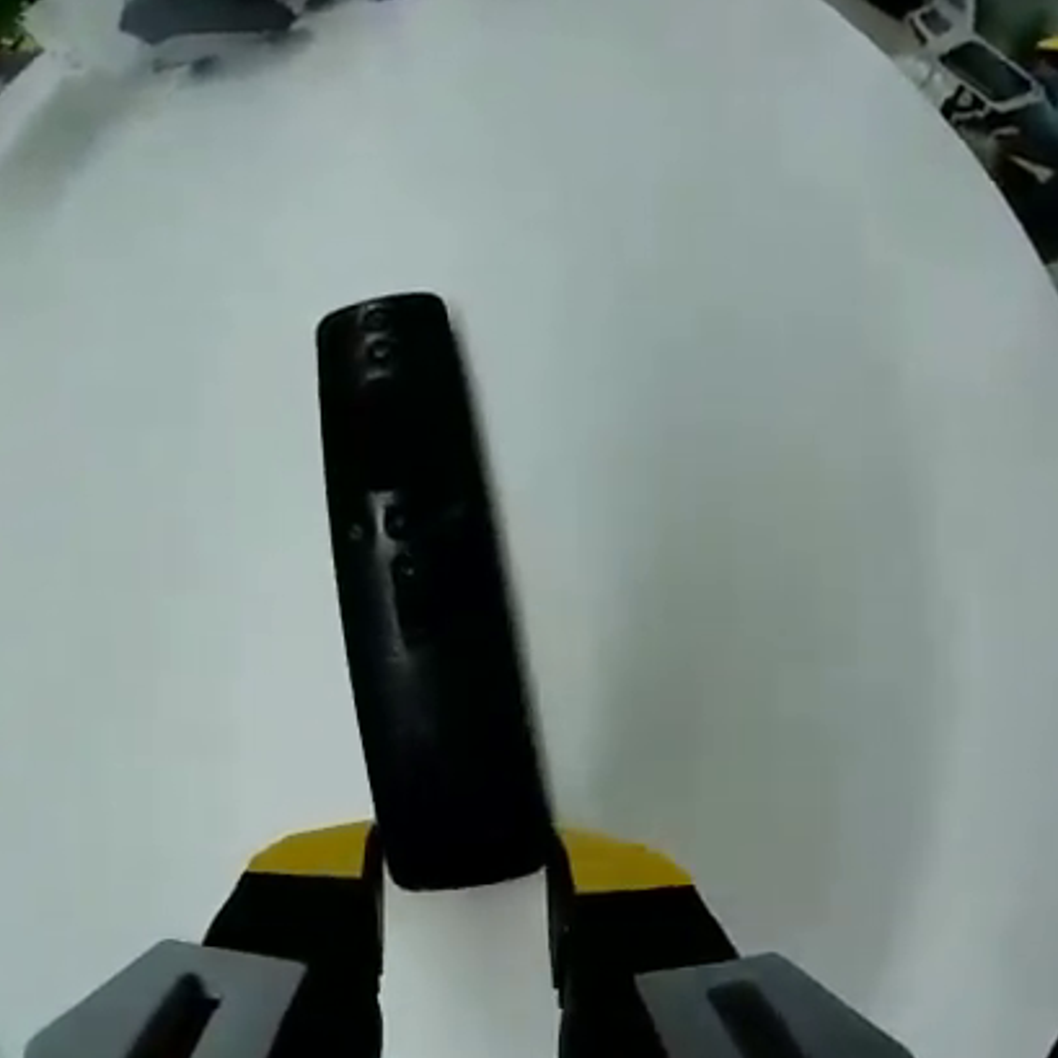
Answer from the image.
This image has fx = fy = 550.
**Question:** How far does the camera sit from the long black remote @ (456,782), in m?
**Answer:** 0.107 meters

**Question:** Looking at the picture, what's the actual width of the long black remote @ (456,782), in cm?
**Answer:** 3.5 centimeters

